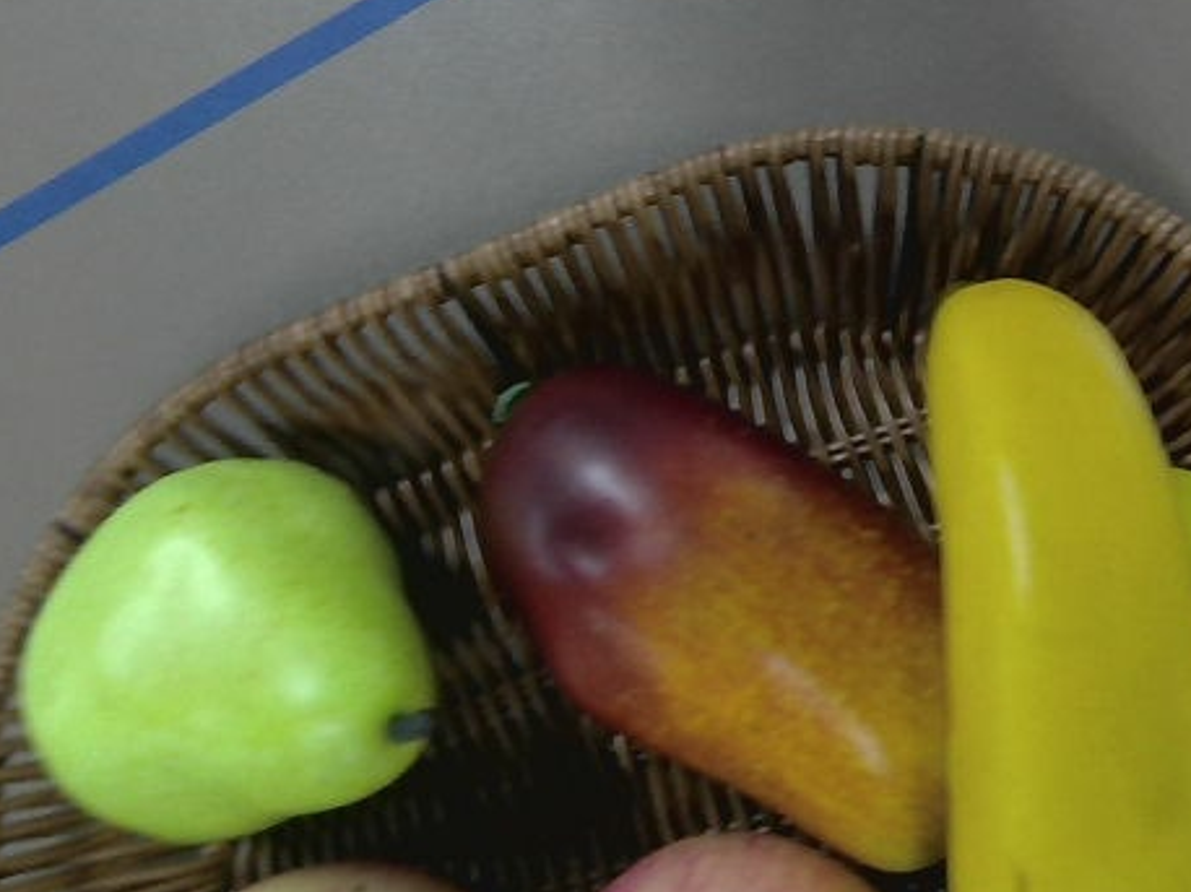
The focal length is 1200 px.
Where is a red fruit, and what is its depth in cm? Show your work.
Location: (719, 594)
Endpoints: (662, 752), (816, 463)
Span in the image = sqrt((816 - 662)^2 + (752 - 463)^2) = 327 px
Actual span ≈ 6.2 cm
Distance from the camera = focal length * actual span / span in the image = 1200 * 6.2 / 327 = 22.8 cm
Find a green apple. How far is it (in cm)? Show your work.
Location: (227, 682)
Endpoints: (22, 710), (400, 595)
Span in the image = sqrt((400 - 22)^2 + (710 - 595)^2) = 395 px
Actual span ≈ 7.6 cm
Distance from the camera = focal length * actual span / span in the image = 1200 * 7.6 / 395 = 23.1 cm
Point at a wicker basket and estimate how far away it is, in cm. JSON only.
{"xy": [771, 274], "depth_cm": 26.9}
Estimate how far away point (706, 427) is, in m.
0.235
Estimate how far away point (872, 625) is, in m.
0.221
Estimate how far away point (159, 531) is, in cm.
23.3
